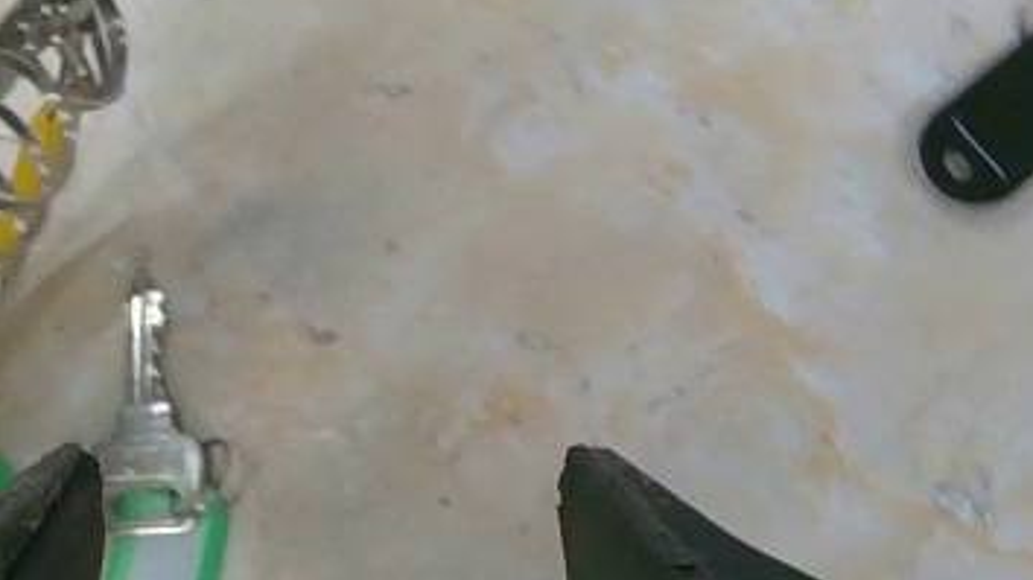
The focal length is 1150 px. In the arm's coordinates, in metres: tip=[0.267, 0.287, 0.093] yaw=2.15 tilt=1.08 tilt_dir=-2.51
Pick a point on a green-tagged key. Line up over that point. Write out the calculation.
Green-tagged key: pixel (164, 499)
Where the gripper would land: (381, 495)
Offset right in the image ≈ -0.044 m
Offset up in the image ≈ -0.001 m
Image right, in the arm's axes = (cos(yaw), sin(yaw)) = (cos(2.15), sin(2.15)) = (-0.547, 0.837)
Image up, in the arm's axes = (-sin(yaw), cos(yaw)) = (-0.837, -0.547)
Move = offset right * image right + offset up * image up = -0.044 * (-0.547, 0.837) + (-0.001) * (-0.837, -0.547) = (0.025, -0.036) m
New position = tip + move = (0.267, 0.287) + (0.025, -0.036) = (0.292, 0.251) m
Length of the move = sqrt(0.025^2 + (-0.036)^2) = 0.044 m
Lined up already (within 0.02 m)? 0.044 >= 0.02, so no
